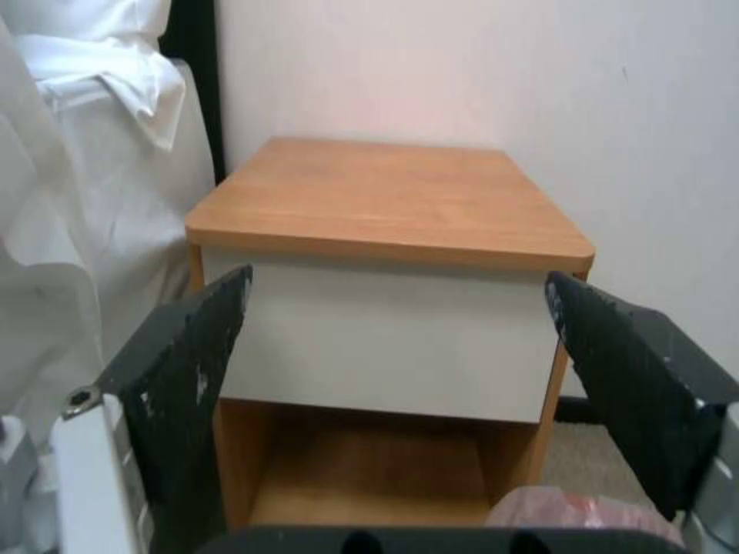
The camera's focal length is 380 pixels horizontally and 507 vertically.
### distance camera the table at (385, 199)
about 42.2 cm

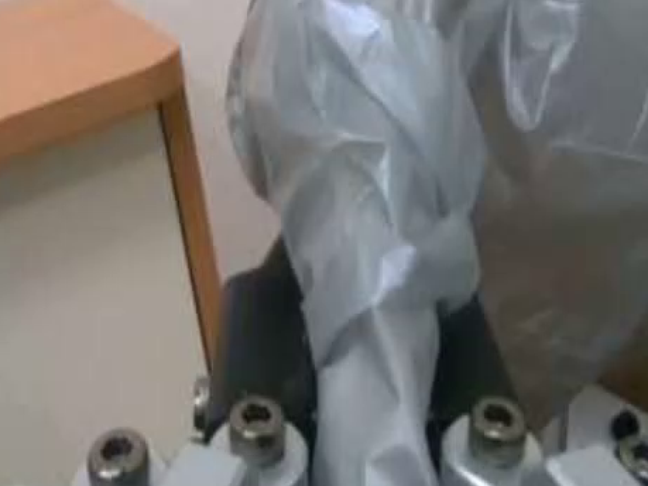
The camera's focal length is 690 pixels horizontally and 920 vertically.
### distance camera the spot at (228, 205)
about 68.1 cm

